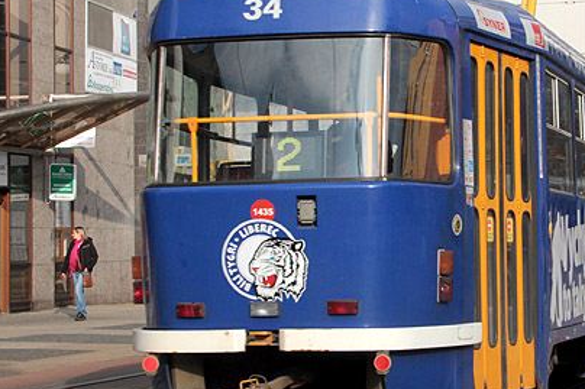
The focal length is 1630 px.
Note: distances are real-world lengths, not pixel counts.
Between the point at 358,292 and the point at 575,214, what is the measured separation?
3999 millimetres

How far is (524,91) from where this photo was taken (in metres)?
11.8

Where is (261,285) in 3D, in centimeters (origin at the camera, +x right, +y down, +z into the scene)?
(-19, 56, 1016)

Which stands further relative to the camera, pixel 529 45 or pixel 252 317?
pixel 529 45

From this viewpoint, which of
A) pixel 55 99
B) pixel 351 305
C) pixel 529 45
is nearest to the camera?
pixel 351 305

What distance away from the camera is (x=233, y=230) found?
1023 centimetres

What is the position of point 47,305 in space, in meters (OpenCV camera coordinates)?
(-5.00, 2.27, 33.89)

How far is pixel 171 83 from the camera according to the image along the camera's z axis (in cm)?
1059

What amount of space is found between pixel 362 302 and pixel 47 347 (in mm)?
14244

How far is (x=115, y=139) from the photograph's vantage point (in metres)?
37.7

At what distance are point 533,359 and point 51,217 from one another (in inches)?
913

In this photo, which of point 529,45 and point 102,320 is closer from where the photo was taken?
point 529,45

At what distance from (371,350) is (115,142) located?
28.3 m

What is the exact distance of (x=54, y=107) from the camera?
1084 inches

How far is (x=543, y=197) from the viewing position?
39.9ft

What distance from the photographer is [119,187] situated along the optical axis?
38.0 meters

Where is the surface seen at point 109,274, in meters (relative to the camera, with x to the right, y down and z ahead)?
(-4.19, 1.82, 37.95)

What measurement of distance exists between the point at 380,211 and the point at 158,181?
1527 mm

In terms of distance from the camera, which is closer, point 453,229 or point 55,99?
point 453,229

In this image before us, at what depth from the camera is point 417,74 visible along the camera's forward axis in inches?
405

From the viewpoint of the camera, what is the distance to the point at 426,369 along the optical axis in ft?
33.1

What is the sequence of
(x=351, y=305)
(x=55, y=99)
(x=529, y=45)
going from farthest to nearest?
(x=55, y=99) → (x=529, y=45) → (x=351, y=305)

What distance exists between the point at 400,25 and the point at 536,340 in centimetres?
287
